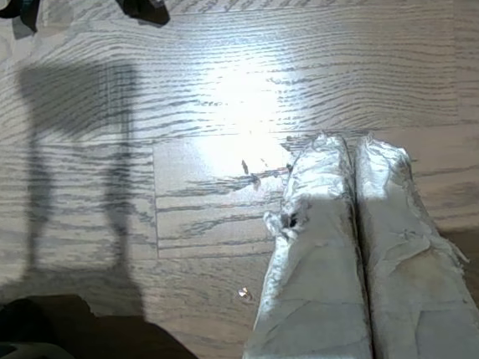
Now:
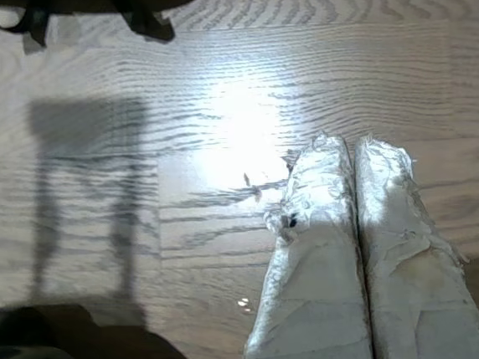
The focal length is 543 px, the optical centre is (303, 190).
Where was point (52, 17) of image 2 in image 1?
[42, 1]
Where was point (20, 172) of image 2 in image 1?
[13, 161]
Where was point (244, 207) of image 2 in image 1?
[243, 195]
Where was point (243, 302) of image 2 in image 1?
[242, 292]
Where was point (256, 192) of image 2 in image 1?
[255, 180]
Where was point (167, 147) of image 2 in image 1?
[163, 135]
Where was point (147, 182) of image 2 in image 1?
[143, 170]
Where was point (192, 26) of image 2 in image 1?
[187, 8]
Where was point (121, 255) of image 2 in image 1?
[118, 245]
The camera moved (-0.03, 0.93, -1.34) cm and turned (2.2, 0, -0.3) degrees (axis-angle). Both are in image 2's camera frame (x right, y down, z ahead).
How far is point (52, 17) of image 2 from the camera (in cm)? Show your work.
Same point in image 1: (42, 1)
Lens distortion: small
Without the rotation = (42, 1) rotated by (-2.2, 0, 0.3) degrees = (46, 23)
Disparity in x = 46 − 52 = -6 px, too small to triangulate
Depth ≈ 60.8 cm
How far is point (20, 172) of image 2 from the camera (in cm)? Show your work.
Same point in image 1: (13, 161)
Lens distortion: small
Without the rotation = (13, 161) rotated by (-2.2, 0, 0.3) degrees = (13, 180)
Disparity in y = 180 − 172 = 8 px, too small to triangulate
Depth ≈ 60.6 cm
